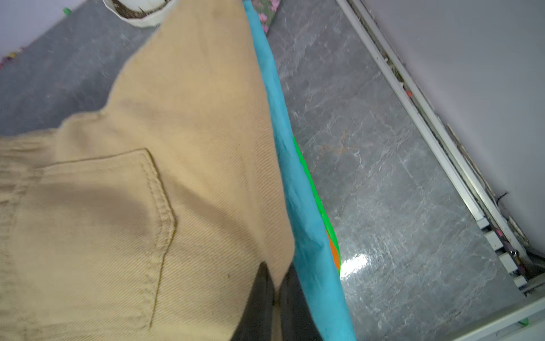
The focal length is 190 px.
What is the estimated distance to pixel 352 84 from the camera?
27.4cm

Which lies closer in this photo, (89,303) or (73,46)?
(89,303)

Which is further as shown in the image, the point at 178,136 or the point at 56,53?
the point at 56,53

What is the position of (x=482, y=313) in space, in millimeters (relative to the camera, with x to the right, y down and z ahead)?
(254, 166, 231)

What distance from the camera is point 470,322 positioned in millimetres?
232

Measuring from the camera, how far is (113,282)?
106mm

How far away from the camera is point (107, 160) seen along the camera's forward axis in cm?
14.0

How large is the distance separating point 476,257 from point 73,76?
2.215ft

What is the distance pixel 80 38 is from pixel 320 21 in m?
0.43

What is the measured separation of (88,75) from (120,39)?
0.271 feet

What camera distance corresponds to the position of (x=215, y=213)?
0.382ft

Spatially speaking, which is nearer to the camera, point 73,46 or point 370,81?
point 370,81

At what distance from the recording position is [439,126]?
0.29 meters

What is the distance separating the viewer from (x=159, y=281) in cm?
10.7

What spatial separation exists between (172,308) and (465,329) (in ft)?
1.10

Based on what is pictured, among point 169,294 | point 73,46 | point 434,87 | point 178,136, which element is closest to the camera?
point 169,294

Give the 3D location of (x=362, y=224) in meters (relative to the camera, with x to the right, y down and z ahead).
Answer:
(0.120, 0.072, 0.258)

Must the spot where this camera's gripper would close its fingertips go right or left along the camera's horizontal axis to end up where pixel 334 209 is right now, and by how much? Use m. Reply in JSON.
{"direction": "right", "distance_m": 0.084}

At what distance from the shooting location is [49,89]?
0.35 m

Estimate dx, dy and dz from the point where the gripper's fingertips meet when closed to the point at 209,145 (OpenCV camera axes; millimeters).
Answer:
(-41, -63, 26)

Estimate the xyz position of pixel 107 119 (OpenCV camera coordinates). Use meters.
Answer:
(-0.138, -0.036, 0.158)

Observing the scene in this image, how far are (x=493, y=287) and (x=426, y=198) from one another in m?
0.12

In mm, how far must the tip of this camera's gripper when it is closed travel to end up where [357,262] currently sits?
207

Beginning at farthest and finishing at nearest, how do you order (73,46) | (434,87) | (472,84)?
(73,46) > (434,87) > (472,84)

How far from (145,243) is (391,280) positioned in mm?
283

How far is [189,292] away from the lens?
107mm

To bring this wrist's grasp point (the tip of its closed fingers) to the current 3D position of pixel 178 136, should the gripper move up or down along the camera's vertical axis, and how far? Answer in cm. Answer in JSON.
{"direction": "up", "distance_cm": 6.9}
